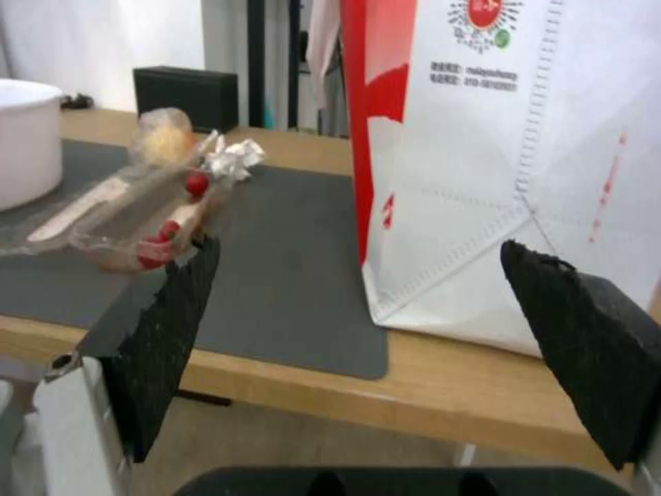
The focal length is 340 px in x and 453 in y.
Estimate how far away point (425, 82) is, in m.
0.247
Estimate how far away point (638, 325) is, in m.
0.075
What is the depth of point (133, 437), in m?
0.086
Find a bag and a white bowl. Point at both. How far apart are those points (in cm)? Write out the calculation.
Bag: at (506, 122), depth ≈ 23.6 cm
White bowl: at (31, 143), depth ≈ 40.1 cm
Difference in the image plane ≈ 48.7 cm
Depth difference = 40.1 - 23.6 = 16.5 cm
Straight-line distance = √(difference in the image plane² + depth difference²) = √(48.7² + 16.5²) = 51.4 cm
